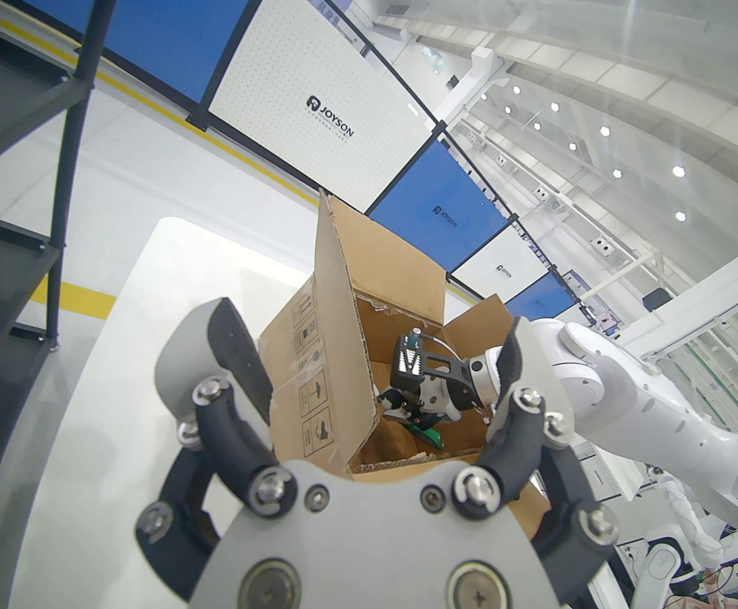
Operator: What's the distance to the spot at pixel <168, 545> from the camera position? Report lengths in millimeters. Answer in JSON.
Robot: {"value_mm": 59}
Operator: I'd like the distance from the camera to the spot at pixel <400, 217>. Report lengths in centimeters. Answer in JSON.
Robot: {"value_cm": 280}
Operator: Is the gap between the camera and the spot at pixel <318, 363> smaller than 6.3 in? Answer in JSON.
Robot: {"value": false}
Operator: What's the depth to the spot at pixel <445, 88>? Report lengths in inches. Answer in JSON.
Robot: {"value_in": 228}
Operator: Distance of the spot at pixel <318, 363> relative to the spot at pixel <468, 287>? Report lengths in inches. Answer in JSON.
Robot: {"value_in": 146}
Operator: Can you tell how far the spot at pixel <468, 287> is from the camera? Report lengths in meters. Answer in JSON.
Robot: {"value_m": 3.72}
